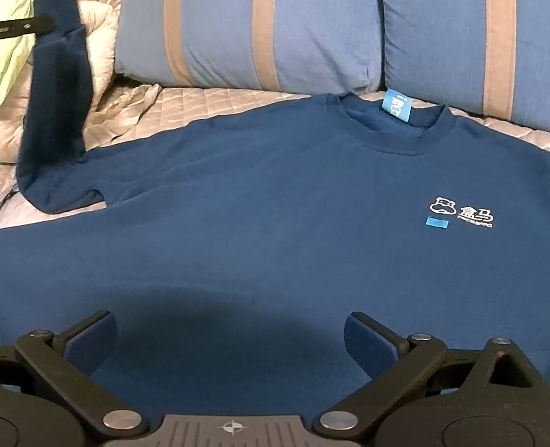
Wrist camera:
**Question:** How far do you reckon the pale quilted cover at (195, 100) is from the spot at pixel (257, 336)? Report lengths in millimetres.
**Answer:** about 546 mm

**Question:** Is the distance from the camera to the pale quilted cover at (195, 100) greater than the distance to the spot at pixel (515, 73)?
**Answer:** yep

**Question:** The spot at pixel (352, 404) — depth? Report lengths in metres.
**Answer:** about 0.06 m

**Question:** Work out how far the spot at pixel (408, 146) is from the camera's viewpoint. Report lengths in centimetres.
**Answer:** about 40 cm

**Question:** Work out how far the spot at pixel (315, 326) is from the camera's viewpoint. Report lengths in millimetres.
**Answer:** about 238 mm

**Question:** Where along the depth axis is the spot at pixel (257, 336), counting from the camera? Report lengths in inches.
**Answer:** about 9 in

